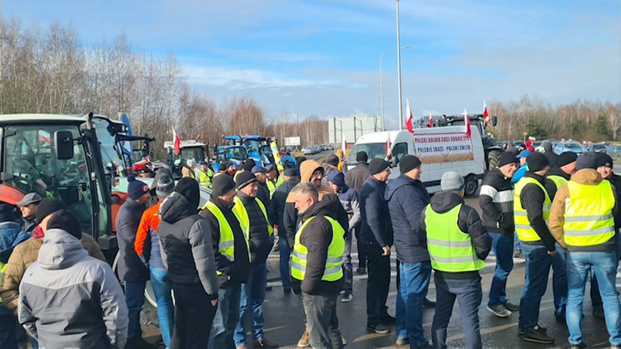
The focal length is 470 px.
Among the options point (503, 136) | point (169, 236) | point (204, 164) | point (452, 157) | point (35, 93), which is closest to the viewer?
point (169, 236)

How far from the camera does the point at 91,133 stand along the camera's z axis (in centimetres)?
573

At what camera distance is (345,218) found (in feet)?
16.4

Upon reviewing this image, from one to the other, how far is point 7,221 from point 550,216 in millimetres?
5172

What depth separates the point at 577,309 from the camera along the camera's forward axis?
15.5 feet

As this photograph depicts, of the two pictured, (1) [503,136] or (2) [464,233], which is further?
(1) [503,136]

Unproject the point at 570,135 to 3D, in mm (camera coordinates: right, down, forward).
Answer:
(38863, -5828, 70625)

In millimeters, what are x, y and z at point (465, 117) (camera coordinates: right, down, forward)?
(5824, -2131, 17734)

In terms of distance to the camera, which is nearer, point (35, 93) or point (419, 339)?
point (419, 339)

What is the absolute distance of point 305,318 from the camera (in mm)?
6027

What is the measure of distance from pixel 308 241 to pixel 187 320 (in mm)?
1231

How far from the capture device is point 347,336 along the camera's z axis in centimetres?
548

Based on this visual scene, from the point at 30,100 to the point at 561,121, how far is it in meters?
75.6

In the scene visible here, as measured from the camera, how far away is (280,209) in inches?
277

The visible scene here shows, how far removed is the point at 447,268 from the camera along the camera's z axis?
14.0 ft

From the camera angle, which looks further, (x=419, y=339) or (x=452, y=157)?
(x=452, y=157)

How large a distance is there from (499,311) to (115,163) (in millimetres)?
5719

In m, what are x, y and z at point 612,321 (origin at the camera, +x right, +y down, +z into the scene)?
(2.96, 1.44, 4.62)

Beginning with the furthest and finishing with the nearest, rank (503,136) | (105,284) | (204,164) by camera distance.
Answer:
1. (503,136)
2. (204,164)
3. (105,284)

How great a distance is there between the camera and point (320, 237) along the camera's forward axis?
13.0ft

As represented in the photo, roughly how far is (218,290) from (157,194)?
126 cm

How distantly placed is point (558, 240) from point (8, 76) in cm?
3230

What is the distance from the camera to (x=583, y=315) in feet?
18.9
